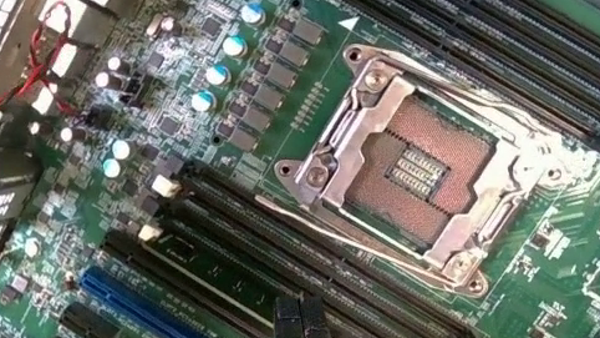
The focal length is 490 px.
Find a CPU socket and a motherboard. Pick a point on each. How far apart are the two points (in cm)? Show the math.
CPU socket: pixel (425, 164), depth ≈ 20.1 cm
Motherboard: pixel (339, 104), depth ≈ 20.3 cm
Gap across the image ≈ 4.3 cm
Depth gap = 20.3 - 20.1 = 0.2 cm
Distance = √(gap across the image² + depth gap²) = √(4.3² + 0.2²) = 4.3 cm
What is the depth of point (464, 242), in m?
0.197
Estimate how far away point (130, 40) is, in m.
0.213
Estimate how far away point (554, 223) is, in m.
0.198
